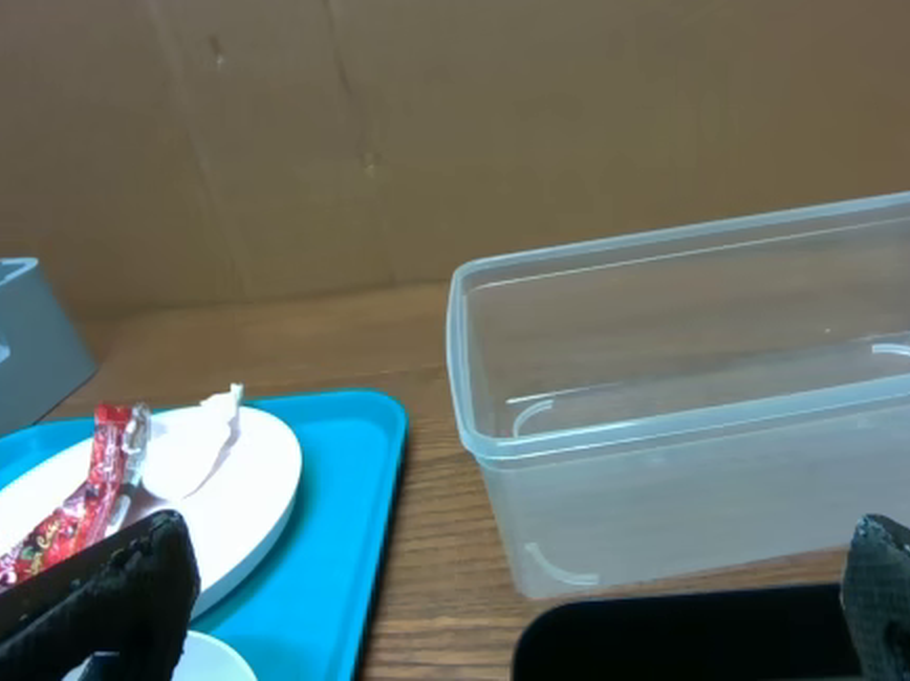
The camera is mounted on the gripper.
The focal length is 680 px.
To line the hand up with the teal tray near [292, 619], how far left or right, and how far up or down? Left 10.4 cm, down 19.3 cm
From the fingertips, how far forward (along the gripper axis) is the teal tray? 15.1 cm
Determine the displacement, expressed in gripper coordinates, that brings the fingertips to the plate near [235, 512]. Left 15.6 cm, down 19.0 cm, forward 21.8 cm
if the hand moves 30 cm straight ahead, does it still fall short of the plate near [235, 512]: Nope
